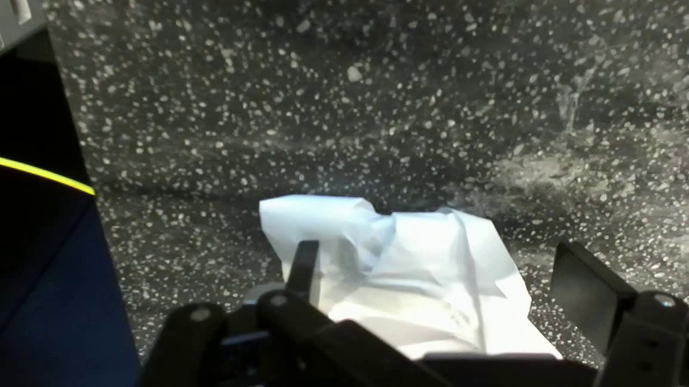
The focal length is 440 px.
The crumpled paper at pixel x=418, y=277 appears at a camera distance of 164 mm.
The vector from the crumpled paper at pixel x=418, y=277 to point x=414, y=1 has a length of 96 mm.
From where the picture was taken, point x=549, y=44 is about 127 mm away.
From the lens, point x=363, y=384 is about 79 mm away.
